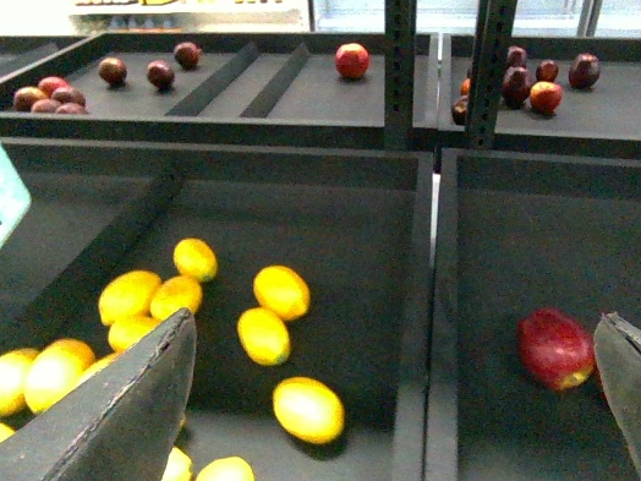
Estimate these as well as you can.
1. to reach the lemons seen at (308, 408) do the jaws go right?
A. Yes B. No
B. No
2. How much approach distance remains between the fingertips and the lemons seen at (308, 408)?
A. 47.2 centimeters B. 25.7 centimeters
B. 25.7 centimeters
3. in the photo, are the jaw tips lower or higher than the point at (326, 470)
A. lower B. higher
B. higher
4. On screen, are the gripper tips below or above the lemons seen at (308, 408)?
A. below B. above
B. above
